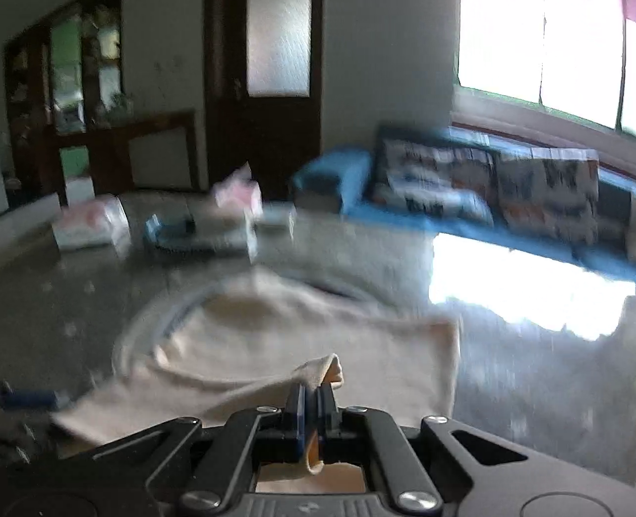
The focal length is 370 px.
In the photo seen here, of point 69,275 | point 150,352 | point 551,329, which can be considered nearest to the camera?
point 150,352

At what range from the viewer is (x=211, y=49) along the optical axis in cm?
224.2

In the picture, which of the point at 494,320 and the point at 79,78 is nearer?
the point at 494,320

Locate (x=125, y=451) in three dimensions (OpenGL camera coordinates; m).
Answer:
(-0.042, -0.040, -0.063)

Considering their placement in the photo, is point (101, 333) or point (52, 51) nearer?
point (101, 333)

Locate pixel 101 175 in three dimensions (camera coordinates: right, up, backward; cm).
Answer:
(-190.6, 79.6, -282.1)

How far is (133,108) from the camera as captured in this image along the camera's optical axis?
2.438 meters

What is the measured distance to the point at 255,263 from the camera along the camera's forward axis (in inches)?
20.54

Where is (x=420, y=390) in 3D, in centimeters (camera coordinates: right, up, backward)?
(9.2, -11.5, -30.4)

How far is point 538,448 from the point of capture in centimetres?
24.2

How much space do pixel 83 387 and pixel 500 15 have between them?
10.416 feet

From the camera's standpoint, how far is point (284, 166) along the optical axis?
2.585 m

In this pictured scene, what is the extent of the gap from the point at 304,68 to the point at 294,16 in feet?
1.417

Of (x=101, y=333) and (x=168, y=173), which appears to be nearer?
(x=101, y=333)

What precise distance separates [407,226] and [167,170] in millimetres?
1988

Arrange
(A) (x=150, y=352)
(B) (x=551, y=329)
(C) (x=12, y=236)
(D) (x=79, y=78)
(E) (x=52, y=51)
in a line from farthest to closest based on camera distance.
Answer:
(D) (x=79, y=78)
(E) (x=52, y=51)
(C) (x=12, y=236)
(B) (x=551, y=329)
(A) (x=150, y=352)

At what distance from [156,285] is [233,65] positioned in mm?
2547

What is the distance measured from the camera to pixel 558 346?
366 millimetres

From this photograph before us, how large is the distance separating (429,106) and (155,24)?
211.5 cm

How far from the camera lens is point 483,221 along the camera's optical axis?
64.81 inches

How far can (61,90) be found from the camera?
3327mm

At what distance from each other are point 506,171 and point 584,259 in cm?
62.2

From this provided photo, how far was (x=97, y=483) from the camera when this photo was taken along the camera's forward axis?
0.050 meters
